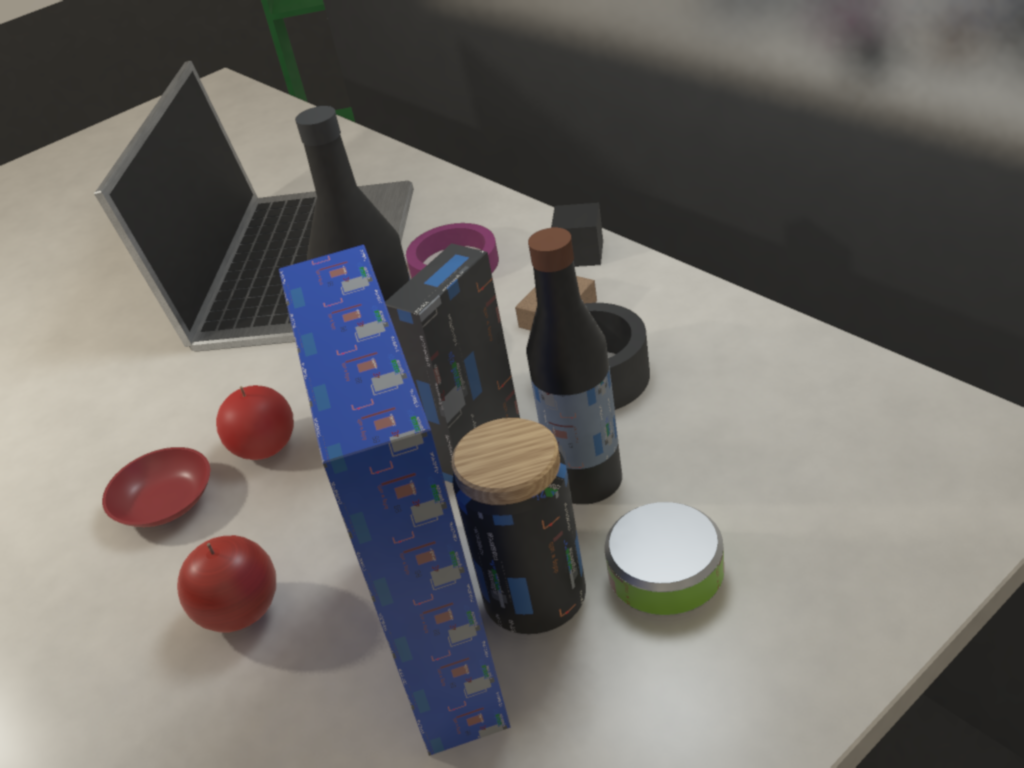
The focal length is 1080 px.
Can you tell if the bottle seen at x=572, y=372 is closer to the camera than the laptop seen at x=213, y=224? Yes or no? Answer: Yes
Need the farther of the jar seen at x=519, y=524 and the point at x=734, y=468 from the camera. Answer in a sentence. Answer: My answer is the point at x=734, y=468.
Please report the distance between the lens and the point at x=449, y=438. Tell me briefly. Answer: Close to 863 mm.
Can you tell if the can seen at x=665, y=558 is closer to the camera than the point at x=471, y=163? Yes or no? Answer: Yes
